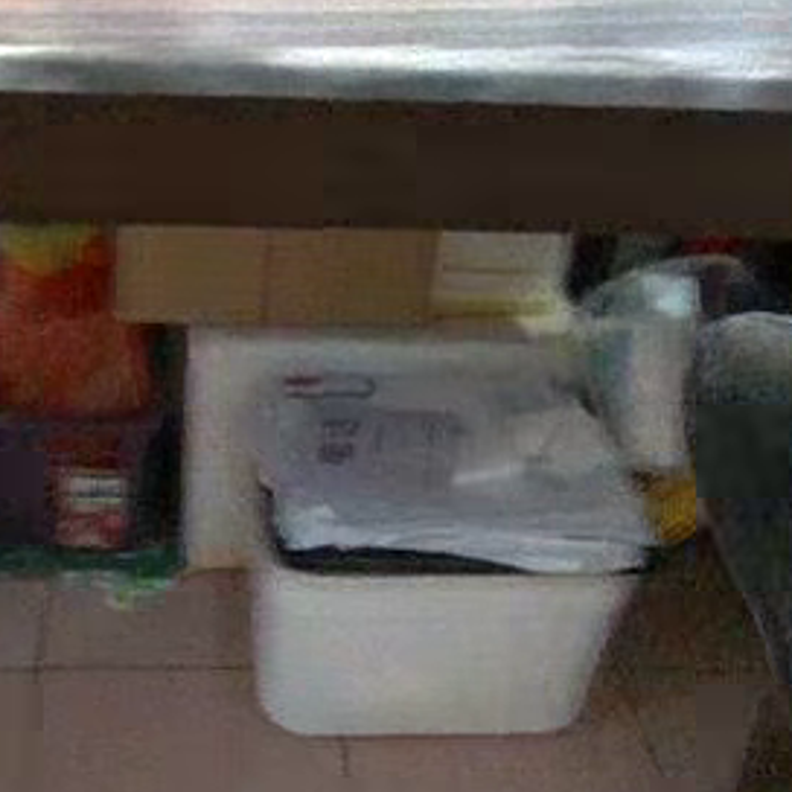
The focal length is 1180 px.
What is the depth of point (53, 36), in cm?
50.5
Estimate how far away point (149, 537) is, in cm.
120.6
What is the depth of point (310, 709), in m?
1.00
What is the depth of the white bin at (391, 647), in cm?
99.3
